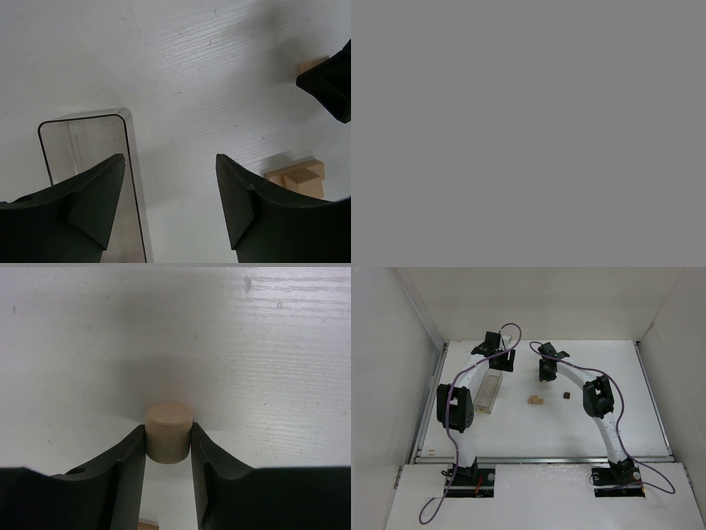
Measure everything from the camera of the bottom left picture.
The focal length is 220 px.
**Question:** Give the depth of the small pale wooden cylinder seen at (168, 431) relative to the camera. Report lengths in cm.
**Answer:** The distance from the camera to the small pale wooden cylinder seen at (168, 431) is 12.6 cm.

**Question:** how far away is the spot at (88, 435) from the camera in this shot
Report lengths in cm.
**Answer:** The z-distance from the camera to the spot at (88, 435) is 17.1 cm.

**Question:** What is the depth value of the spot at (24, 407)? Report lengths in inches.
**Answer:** From the viewpoint of this photo, the spot at (24, 407) is 6.7 in away.

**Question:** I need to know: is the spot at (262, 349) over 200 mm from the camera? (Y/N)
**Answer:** N.

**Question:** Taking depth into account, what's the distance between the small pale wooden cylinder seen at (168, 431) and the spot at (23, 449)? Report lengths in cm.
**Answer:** Between the small pale wooden cylinder seen at (168, 431) and the spot at (23, 449), the distance is 14.6 cm.

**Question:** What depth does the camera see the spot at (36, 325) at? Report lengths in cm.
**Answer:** From the viewpoint of this photo, the spot at (36, 325) is 14.0 cm away.

